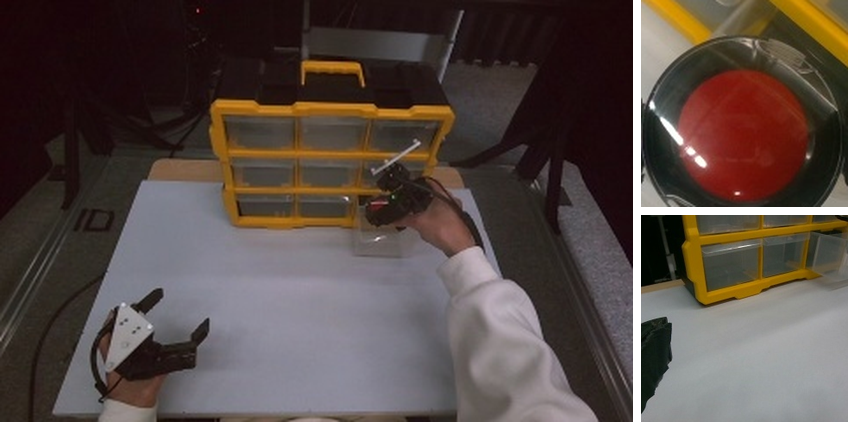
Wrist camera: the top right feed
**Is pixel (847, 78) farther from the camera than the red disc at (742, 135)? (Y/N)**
Y

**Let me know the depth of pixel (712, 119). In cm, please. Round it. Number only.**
8

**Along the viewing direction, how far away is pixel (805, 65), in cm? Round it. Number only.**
9

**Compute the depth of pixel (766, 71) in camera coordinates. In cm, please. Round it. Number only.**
9

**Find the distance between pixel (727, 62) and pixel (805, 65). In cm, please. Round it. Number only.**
2

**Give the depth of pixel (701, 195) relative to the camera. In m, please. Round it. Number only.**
0.08

